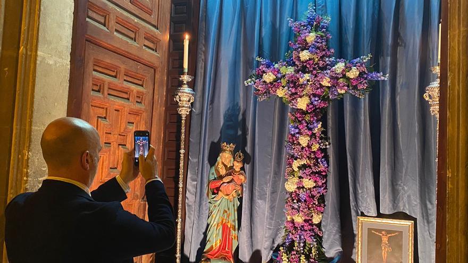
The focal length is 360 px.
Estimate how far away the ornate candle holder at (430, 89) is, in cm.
230.5
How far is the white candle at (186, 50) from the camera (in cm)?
285.9
